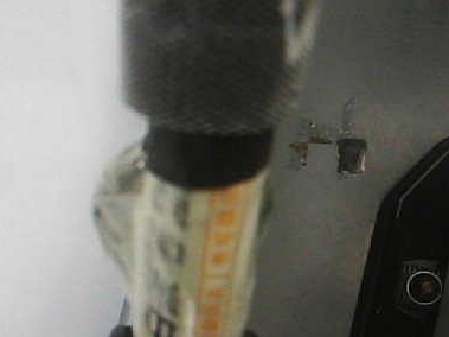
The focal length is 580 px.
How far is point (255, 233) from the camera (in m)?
0.090
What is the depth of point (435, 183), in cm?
89.9
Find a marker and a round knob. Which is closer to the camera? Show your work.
Marker: at (191, 325), depth ≈ 9.5 cm
Round knob: at (423, 289), depth ≈ 84.2 cm
Depths: 9.5 < 84.2
Answer: marker
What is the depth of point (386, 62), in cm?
103.5
